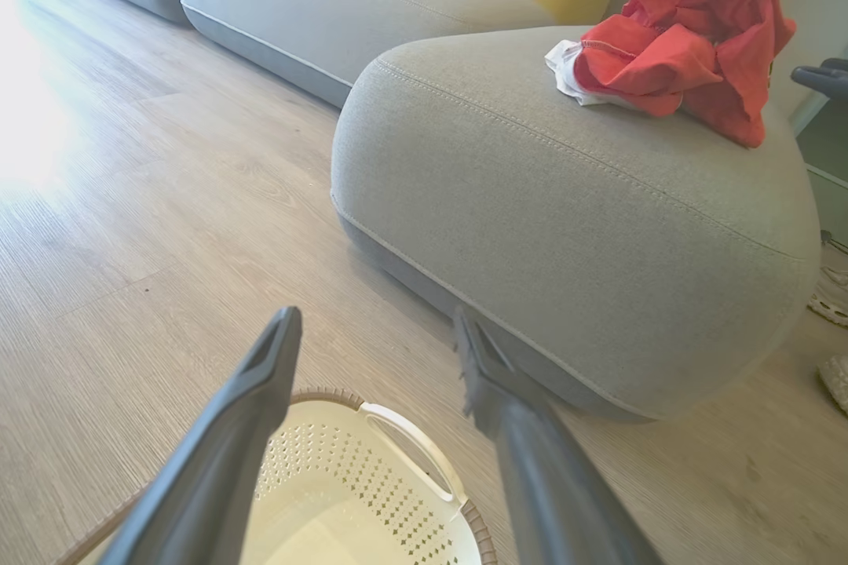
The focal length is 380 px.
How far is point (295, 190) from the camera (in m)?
0.837
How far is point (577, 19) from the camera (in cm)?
114.3
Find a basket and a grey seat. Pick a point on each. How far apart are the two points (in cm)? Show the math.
Basket: at (351, 507), depth ≈ 41.2 cm
Grey seat: at (613, 228), depth ≈ 37.2 cm
Gap across the image ≈ 39.5 cm
Depth gap = 41.2 − 37.2 = 4.0 cm
Distance = √(gap across the image² + depth gap²) = √(39.5² + 4.0²) = 39.7 cm
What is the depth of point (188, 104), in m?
1.023
